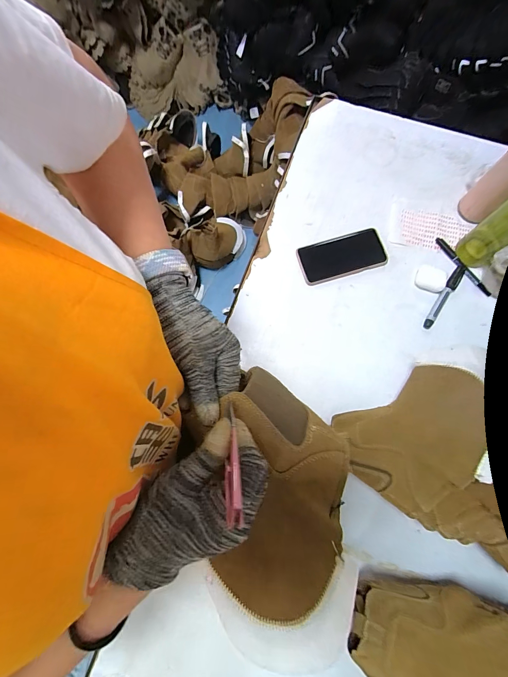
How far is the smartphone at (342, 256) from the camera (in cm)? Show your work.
Edge pixels: (301, 268), (383, 245)
True size parallel to the image plane ≈ 16.3 cm
Size in pixels = √((383 - 301)² + (268 - 245)²) = 85 px
Focal length ≈ 310 px
Distance from the camera = focal length · true size / size in pixels = 310 · 16.3 / 85 = 59.4 cm
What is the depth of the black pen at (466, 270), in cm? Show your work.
Edge pixels: (436, 238), (489, 296)
True size parallel to the image plane ≈ 14.9 cm
Size in pixels = √((489 - 436)² + (296 - 238)²) = 79 px
Distance from the camera = focal length · true size / size in pixels = 310 · 14.9 / 79 = 58.5 cm
